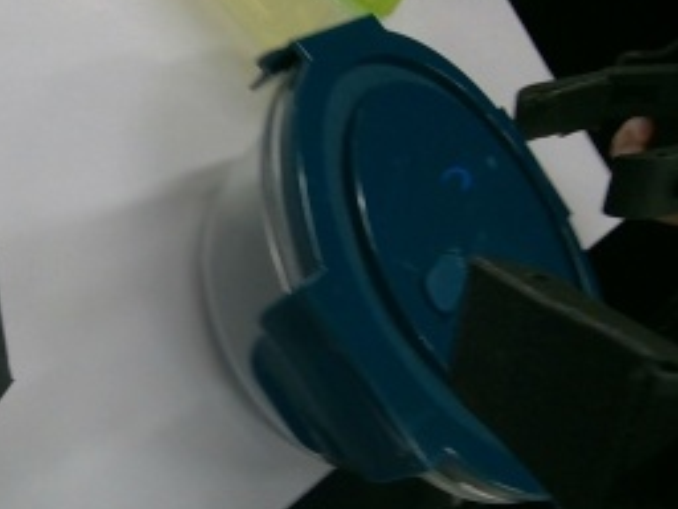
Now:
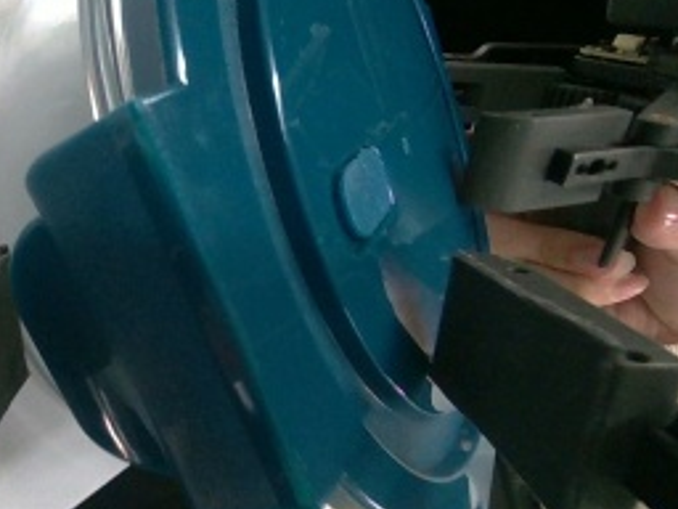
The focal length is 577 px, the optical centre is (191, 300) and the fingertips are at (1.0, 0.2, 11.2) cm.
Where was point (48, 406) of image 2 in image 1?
[273, 440]
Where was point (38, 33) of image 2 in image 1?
[237, 202]
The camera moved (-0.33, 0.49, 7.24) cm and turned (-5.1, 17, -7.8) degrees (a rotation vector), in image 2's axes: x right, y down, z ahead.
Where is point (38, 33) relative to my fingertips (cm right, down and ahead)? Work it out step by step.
In image 1: (237, 202)
Lens distortion: small
Corrected for the turn = (237, 202) rotated by (5.1, -17, 7.8) degrees = (81, 141)
Shift in y = 141 - 33 = 108 px
Pixels from centre = 141 - 300 = -159 px
Depth = (focal length * move down - pixels from centre * move ahead) / shift = (577 * 0.49 - (-159) * 7.24) / 108 = (282.73 - (-1151.16)) / 108 = 1433.89 / 108 = 13.3 cm
Right of the camera = (x - centre x) * depth / focal length = (38 - 191) * 13.3 / 577 = -3.5 cm
Down from the camera = (y - centre y) * depth / focal length = (33 - 300) * 13.3 / 577 = -6.2 cm
From the fingertips = (right, down, depth) - fingertips = (-3.5, -6.2, 13.3) - (1.0, 0.2, 11.2) = (-4.5, -6.4, 2.1) cm
Between the fingers? no
